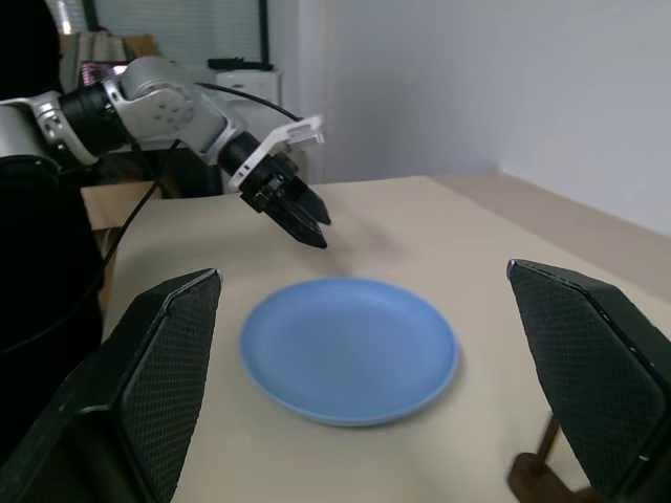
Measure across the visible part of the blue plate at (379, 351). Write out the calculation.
Actual span ≈ 18.1 cm
Edge pixels: (239, 351), (458, 351)
Apparent span = 458 - 239 = 219 px
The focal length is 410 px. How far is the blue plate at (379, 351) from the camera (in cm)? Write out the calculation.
Depth = focal length · actual span / apparent span = 410 · 18.1 / 219 = 33.9 cm
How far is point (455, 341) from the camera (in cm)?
35.0
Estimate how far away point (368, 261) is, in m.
0.52
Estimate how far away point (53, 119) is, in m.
0.35
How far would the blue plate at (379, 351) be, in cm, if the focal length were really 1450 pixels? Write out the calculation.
Depth = focal length · actual span / apparent span = 1450 · 18.1 / 219 = 119.8 cm
